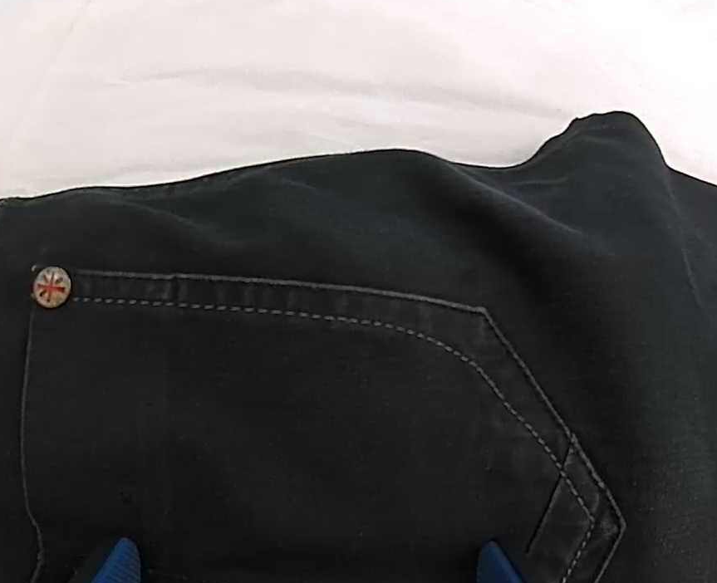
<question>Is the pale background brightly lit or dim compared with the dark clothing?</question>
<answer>The pale background is brightly lit, while the clothing looks very dark.</answer>
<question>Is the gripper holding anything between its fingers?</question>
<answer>No, its blue fingertips are apart over the dark garment, with nothing visibly gripped between them.</answer>
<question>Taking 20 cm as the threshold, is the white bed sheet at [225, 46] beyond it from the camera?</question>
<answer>Yes.</answer>
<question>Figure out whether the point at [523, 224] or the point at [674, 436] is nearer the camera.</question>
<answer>point at [674, 436]</answer>
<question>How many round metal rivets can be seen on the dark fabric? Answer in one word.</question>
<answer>One</answer>
